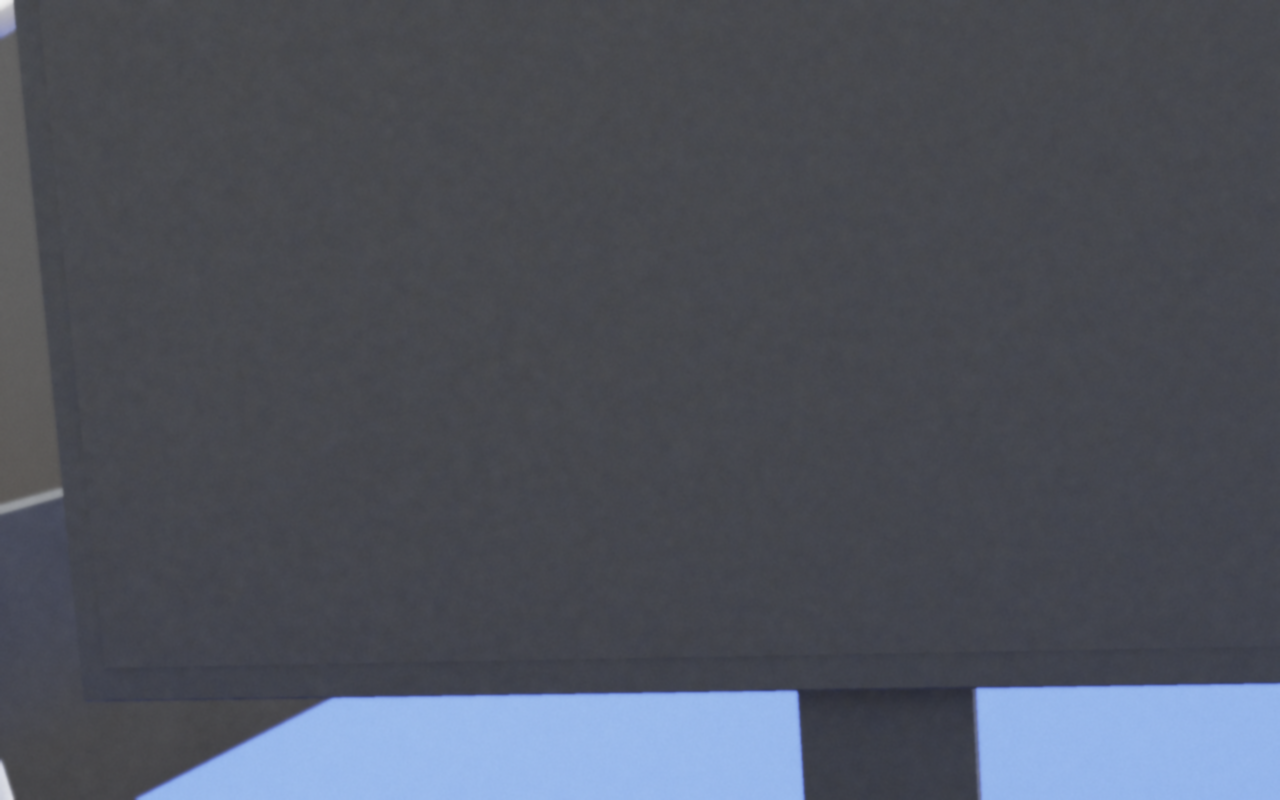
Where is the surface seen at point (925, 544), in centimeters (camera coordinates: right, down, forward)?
(8.7, 4.4, 65.5)

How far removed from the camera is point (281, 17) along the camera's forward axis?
26.44 inches

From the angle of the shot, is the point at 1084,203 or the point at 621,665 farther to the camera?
the point at 621,665

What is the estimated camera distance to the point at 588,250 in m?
0.66

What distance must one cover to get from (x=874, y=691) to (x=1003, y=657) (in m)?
0.04

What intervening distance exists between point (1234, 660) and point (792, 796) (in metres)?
0.37

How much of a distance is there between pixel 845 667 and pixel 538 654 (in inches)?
3.85

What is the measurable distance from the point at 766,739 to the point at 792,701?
70 millimetres

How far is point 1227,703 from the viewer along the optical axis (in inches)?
42.60

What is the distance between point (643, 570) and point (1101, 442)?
14.6cm

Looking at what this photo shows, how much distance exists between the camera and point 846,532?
2.162 feet

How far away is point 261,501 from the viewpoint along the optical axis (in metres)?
0.69

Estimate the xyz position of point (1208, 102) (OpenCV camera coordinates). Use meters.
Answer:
(0.165, -0.086, 0.622)

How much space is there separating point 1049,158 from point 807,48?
7.9 cm

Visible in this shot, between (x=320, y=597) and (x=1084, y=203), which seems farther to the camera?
(x=320, y=597)

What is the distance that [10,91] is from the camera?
3.52m

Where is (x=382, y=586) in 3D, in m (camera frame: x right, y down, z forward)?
(-0.083, 0.060, 0.690)

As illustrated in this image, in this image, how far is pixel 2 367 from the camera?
138.01 inches

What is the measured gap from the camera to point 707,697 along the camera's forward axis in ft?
3.81

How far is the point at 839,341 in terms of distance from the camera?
2.138 feet
